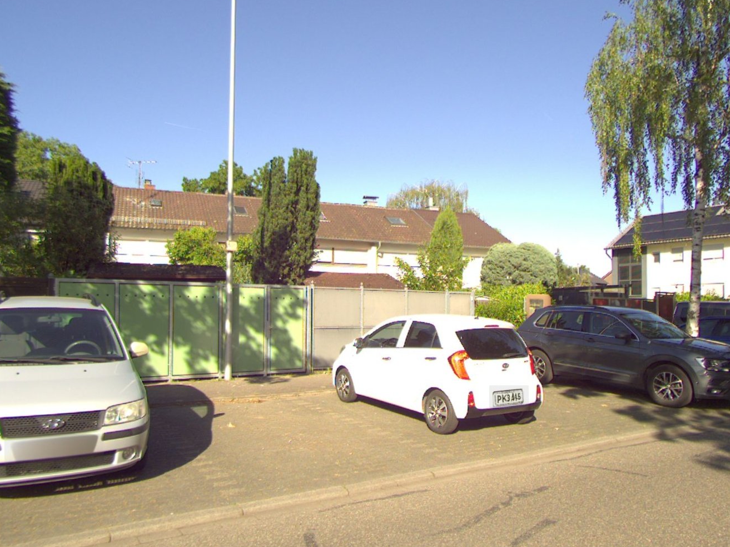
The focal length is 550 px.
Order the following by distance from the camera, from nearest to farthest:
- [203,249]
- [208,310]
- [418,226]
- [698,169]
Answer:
1. [208,310]
2. [698,169]
3. [203,249]
4. [418,226]

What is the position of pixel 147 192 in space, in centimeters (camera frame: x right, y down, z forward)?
(-1322, -472, 3257)

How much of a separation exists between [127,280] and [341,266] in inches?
876

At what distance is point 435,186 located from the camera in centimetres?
4768

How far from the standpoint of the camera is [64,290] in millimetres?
10140

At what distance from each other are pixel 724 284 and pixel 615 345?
34.6 metres

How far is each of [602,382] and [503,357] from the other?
14.1 feet

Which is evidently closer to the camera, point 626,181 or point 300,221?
point 300,221

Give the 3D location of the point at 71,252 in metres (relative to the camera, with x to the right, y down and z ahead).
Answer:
(-6.29, -0.44, 11.38)

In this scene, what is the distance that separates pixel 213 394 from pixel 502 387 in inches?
204

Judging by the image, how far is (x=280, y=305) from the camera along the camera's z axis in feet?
38.4

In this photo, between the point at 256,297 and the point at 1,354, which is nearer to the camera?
the point at 1,354

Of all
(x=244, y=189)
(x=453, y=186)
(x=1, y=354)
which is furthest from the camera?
(x=244, y=189)

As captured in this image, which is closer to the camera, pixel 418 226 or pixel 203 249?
pixel 203 249

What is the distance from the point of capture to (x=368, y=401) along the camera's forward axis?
8368 mm

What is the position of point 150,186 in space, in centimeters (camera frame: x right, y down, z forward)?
(-1333, -515, 3334)

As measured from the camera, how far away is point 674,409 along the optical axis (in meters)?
9.48

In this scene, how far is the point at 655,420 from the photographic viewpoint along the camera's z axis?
28.4ft

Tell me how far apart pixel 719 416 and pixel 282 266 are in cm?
869

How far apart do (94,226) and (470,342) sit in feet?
30.5

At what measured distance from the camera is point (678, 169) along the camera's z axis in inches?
470

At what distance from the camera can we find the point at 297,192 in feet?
42.8

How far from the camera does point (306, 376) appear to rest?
466 inches
